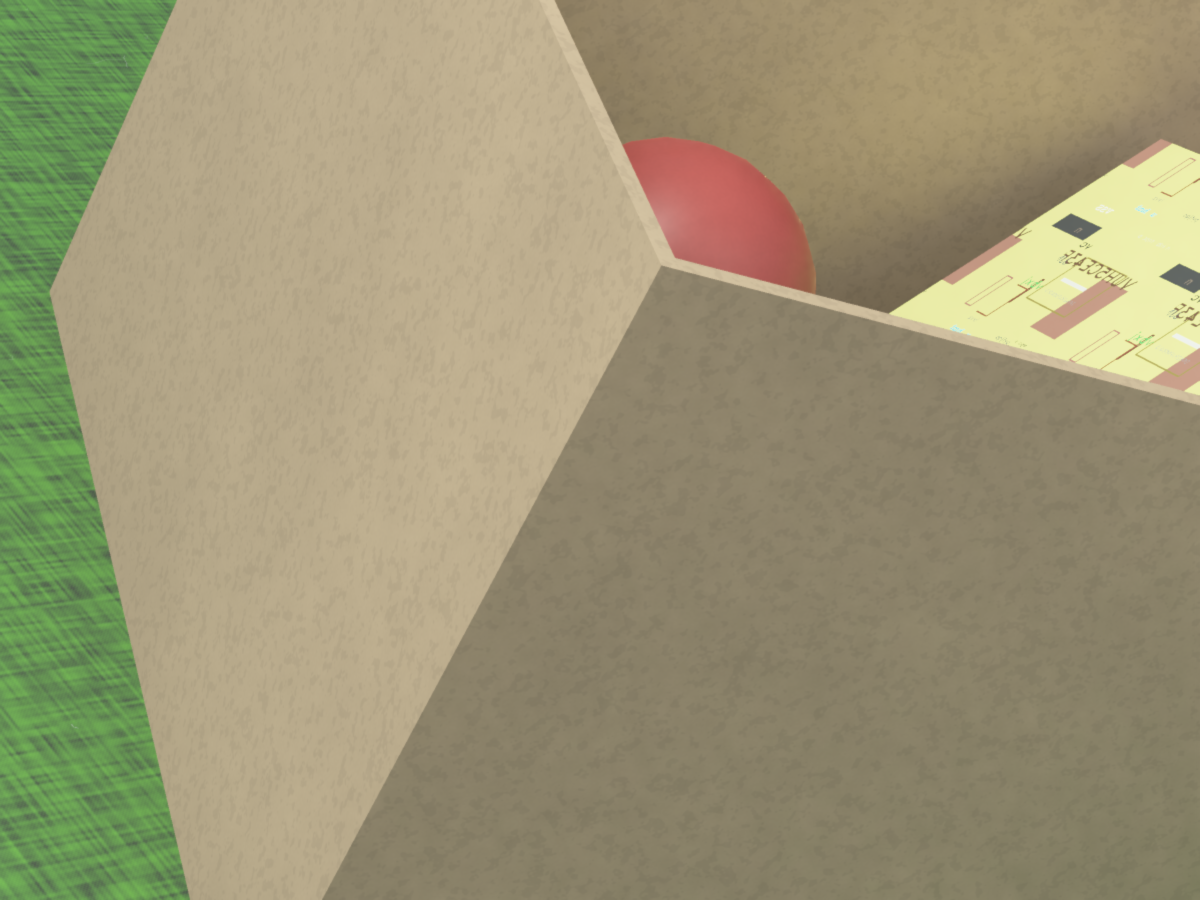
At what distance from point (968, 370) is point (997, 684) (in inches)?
3.43

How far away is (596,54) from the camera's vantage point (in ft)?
3.338

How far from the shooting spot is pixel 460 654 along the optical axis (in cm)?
73.9

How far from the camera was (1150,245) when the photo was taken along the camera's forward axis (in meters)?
1.013

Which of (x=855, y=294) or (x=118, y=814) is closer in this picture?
(x=118, y=814)

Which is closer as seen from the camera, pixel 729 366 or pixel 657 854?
pixel 729 366

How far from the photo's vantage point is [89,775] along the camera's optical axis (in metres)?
0.858

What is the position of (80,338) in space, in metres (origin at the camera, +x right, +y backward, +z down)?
(-0.141, -0.992, -0.030)

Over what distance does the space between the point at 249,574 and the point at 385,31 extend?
12.9 cm

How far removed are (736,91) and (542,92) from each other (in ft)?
0.938

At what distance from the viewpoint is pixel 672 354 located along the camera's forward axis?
706mm

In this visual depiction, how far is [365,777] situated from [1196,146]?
42.8 cm

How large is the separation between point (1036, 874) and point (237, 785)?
0.181 metres

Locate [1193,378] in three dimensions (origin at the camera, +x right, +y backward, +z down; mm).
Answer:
(152, -938, -18)

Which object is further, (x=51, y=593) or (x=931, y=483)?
(x=51, y=593)

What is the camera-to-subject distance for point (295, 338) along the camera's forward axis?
0.851 metres

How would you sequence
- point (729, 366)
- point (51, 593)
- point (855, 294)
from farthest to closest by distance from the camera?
point (855, 294) > point (51, 593) > point (729, 366)

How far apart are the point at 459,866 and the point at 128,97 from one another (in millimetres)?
430

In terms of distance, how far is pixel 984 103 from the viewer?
3.481 ft

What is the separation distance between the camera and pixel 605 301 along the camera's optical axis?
710mm

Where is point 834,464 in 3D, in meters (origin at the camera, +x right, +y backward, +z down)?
(0.047, -0.733, 0.003)

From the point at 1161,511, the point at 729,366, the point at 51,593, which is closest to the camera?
the point at 729,366

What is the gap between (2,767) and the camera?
2.777 feet
